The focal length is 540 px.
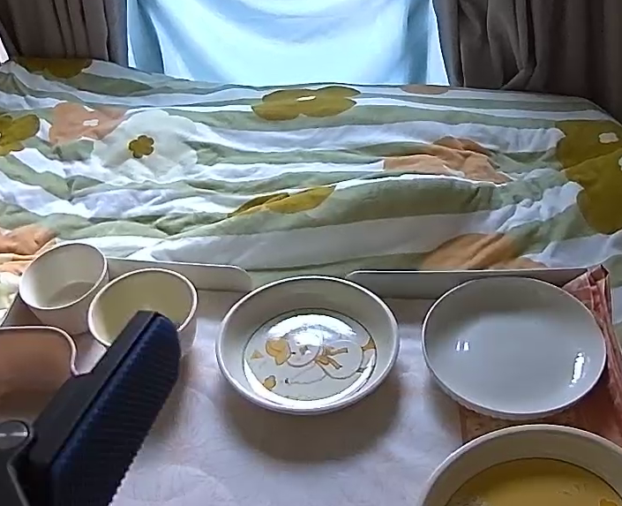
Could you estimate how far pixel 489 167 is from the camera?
3.451 ft

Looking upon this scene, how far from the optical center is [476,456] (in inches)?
15.22

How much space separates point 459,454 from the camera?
383 mm

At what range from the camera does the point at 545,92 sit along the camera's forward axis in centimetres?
136.5

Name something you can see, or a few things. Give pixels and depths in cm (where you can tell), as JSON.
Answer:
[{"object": "duck-print plate", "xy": [307, 357], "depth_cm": 51.6}, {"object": "pink square bowl", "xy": [3, 379], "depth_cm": 49.4}, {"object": "flowered quilt", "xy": [229, 171], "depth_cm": 109.6}, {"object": "white round bowl", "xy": [64, 274], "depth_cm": 59.6}, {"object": "cream bowl", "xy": [138, 305]}, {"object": "plain white plate", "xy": [515, 348], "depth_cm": 48.8}]

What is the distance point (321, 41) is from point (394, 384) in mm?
1315

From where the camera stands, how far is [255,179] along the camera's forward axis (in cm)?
106.5

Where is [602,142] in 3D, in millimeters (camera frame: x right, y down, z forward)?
(623, -226, 1033)

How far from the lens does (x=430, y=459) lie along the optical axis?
422mm

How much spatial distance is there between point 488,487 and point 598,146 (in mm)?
904

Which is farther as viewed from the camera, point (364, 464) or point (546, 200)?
point (546, 200)

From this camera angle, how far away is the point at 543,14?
1.226 metres

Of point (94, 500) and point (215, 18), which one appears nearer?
point (94, 500)

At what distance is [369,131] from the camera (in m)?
1.165

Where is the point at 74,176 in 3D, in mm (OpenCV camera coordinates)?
(-535, -150, 1131)

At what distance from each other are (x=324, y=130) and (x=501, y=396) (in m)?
0.855

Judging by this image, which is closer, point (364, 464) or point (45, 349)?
point (364, 464)

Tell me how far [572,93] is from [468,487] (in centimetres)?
130.7
